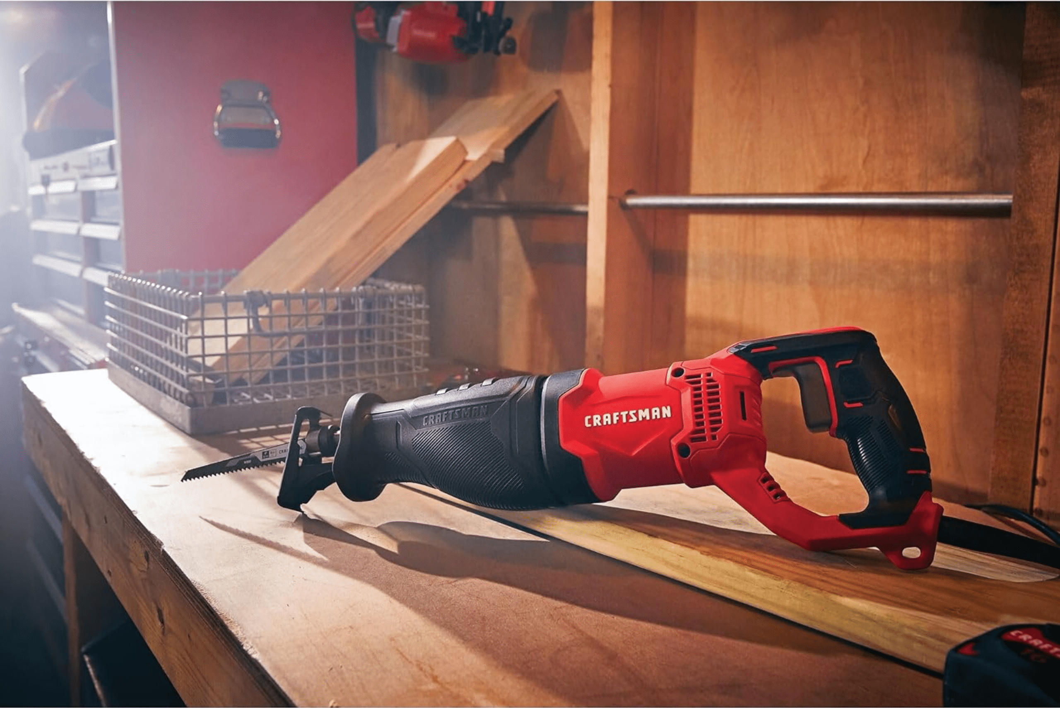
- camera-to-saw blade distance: 97.3 cm
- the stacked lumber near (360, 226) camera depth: 131.2 cm
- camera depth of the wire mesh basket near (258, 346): 121.2 cm
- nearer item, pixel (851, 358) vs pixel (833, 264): pixel (851, 358)
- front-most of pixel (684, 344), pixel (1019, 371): pixel (1019, 371)
